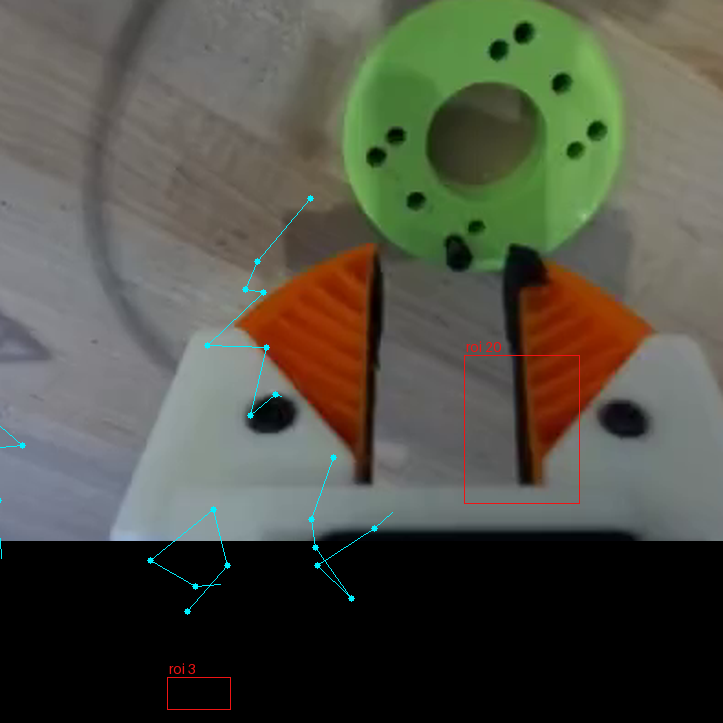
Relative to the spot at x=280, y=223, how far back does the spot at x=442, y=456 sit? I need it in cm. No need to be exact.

The range offset of the spot at x=442, y=456 beyond the spot at x=280, y=223 is 4 cm.

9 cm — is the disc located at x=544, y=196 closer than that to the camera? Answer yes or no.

No

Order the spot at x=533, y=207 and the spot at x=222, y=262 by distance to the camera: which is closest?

Between the spot at x=533, y=207 and the spot at x=222, y=262, the one more in the foreground is the spot at x=533, y=207.

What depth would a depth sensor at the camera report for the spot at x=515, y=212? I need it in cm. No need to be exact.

Relative to the camera, the spot at x=515, y=212 sits at a depth of 21 cm.

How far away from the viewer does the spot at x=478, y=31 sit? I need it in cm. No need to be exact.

The range from the camera to the spot at x=478, y=31 is 19 cm.

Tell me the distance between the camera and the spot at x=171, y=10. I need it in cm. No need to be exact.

Relative to the camera, the spot at x=171, y=10 sits at a depth of 21 cm.

